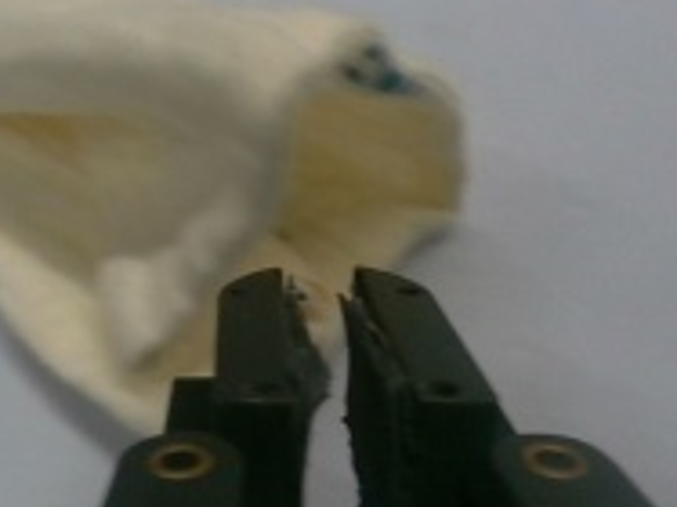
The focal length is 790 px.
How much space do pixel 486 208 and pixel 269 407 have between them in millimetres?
107

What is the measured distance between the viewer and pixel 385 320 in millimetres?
90

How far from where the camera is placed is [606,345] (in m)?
0.152

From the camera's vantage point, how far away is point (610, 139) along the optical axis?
0.181 m

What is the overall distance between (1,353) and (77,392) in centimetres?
2.2

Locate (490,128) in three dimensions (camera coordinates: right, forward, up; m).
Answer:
(0.034, 0.184, 0.028)

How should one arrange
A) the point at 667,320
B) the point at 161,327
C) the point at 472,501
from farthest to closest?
the point at 667,320 > the point at 161,327 > the point at 472,501

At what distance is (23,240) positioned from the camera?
0.529 ft

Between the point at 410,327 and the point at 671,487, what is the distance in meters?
0.074

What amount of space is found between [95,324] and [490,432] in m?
0.094

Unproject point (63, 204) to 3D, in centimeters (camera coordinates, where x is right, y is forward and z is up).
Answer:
(-5.7, 15.9, 1.0)

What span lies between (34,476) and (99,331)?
0.029 meters

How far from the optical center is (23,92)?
161 mm

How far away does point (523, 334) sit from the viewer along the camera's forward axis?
6.03 inches

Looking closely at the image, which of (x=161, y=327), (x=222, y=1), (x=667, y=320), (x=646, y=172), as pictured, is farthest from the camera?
(x=222, y=1)

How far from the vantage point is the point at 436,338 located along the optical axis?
86mm

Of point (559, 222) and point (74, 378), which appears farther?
point (559, 222)

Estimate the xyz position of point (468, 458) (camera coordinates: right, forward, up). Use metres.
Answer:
(0.012, 0.074, -0.019)

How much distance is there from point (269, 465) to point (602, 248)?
0.110 meters

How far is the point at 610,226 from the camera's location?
167mm

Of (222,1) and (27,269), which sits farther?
(222,1)

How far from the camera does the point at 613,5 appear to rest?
20.7 centimetres

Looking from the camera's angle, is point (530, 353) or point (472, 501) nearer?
point (472, 501)
